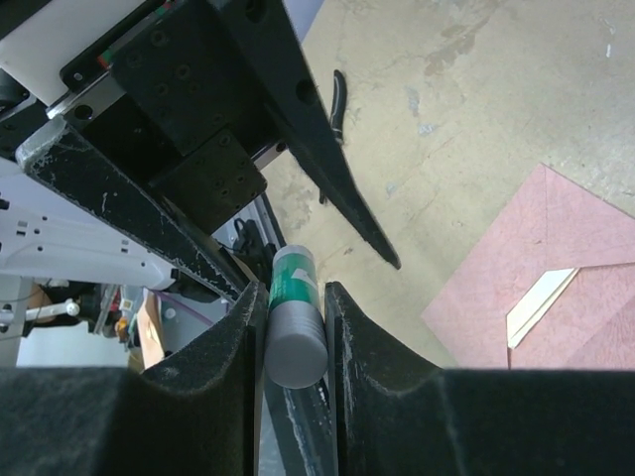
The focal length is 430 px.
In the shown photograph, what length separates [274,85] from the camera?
152 mm

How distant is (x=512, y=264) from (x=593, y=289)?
0.194ft

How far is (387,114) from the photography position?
1.589ft

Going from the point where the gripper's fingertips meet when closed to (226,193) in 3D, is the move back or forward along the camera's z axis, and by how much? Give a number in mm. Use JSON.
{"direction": "forward", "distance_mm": 50}

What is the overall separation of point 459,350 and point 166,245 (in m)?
0.283

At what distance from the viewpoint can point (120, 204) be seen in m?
0.151

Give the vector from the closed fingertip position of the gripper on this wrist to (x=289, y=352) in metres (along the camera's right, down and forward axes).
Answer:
(-0.001, 0.005, -0.022)

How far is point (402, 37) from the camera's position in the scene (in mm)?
484

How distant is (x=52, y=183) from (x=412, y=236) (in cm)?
34.1

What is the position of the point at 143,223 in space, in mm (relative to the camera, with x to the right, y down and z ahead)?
(-64, -5, 157)

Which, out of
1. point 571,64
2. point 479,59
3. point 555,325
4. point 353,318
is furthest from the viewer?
point 479,59

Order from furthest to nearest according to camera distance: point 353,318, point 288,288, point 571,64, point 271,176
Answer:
point 271,176, point 571,64, point 288,288, point 353,318

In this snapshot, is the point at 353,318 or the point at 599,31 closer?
the point at 353,318

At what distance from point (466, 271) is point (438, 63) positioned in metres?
0.212

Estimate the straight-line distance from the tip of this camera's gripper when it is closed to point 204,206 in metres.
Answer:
0.077

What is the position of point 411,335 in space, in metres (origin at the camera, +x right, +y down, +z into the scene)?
(0.088, 0.093, 0.410)

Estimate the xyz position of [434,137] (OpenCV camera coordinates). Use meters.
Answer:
(0.113, -0.098, 0.425)

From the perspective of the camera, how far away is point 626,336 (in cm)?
26.6

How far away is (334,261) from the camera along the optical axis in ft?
1.705

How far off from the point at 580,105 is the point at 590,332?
162mm

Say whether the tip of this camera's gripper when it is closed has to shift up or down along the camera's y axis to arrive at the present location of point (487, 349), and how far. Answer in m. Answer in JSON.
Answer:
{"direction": "down", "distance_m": 0.060}

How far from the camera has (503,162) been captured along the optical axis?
0.360 m

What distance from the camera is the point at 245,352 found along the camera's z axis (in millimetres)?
110

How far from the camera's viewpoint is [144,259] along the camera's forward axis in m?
0.512

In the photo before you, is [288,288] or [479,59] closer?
[288,288]

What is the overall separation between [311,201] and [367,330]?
475mm

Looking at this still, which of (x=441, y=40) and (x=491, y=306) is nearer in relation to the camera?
(x=491, y=306)
